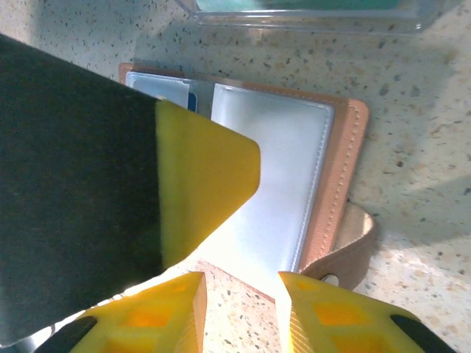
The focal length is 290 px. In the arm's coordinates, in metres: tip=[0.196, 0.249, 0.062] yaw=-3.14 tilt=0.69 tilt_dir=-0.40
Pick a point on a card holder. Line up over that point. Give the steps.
Card holder: at (331, 242)
Where the gripper would land: (301, 240)
Error right in the picture ≈ 0.013 m
Error up in the picture ≈ 0.002 m
Picture right, in the arm's axes = (cos(yaw), sin(yaw)) = (cos(-3.14), sin(-3.14)) = (-1.000, -0.002)
Picture up, in the arm's axes = (-sin(yaw), cos(yaw)) = (0.002, -1.000)
Move = error right · picture right + error up · picture up = 0.013 · (-1.000, -0.002) + 0.002 · (0.002, -1.000) = (-0.013, -0.002) m
Target = tip + move = (0.196, 0.249) + (-0.013, -0.002) = (0.183, 0.247) m
Length of the move = √((-0.013)² + (-0.002)²) = 0.013 m
Lined up before moving (within 0.02 m)? 0.013 < 0.02, so yes
